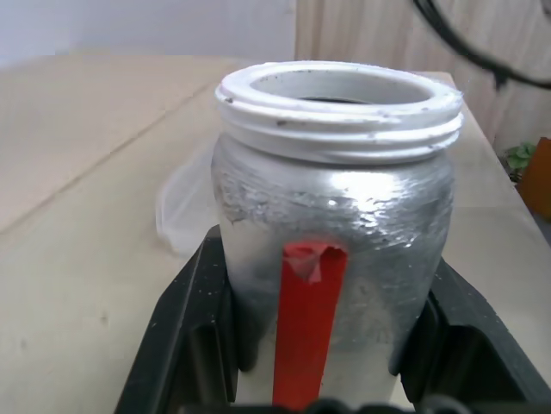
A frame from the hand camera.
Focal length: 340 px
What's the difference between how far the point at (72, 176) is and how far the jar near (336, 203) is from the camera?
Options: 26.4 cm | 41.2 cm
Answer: 26.4 cm
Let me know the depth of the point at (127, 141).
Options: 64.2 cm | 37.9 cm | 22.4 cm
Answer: 37.9 cm
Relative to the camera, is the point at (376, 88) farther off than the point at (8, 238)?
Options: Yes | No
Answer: No
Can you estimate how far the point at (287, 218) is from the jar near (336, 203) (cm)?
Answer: 0.8 cm
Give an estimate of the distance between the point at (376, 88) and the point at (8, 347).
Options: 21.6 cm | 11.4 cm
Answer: 21.6 cm
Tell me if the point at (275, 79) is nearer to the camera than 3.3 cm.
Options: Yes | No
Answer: No
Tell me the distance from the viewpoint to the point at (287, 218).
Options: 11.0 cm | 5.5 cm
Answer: 5.5 cm
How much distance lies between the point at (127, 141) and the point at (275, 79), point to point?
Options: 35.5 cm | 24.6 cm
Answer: 35.5 cm
